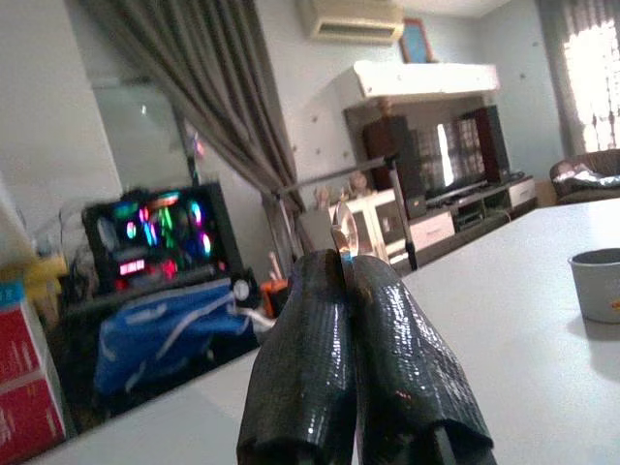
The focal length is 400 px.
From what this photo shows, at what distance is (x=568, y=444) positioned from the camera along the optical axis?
31.6cm

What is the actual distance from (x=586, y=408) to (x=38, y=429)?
2.278 feet

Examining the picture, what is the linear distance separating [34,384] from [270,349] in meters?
0.684

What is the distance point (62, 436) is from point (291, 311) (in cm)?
69.7

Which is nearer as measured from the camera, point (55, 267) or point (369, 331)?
point (369, 331)

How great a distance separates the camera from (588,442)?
1.029 feet

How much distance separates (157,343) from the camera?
730 millimetres

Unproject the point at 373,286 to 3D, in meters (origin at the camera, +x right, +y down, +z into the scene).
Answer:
(0.012, 0.010, 0.077)

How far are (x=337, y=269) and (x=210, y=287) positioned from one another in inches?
31.42

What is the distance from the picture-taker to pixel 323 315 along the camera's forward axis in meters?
0.069

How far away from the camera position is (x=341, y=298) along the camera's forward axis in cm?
7.7

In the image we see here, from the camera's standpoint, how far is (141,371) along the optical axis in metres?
0.729

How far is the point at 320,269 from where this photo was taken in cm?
8.4

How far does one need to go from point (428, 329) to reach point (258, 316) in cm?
80.7

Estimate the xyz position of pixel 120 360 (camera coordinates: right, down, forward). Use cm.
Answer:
(-35.3, 23.4, 71.8)

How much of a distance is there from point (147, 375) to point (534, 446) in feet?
2.131

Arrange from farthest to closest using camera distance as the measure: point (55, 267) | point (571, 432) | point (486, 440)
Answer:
point (55, 267), point (571, 432), point (486, 440)

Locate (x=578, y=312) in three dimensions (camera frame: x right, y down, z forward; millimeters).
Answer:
(365, 109, 538)

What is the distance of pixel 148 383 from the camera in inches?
29.05

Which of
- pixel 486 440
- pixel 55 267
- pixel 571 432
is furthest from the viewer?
pixel 55 267

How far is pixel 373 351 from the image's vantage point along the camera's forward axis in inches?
2.54

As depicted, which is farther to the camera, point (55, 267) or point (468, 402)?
point (55, 267)
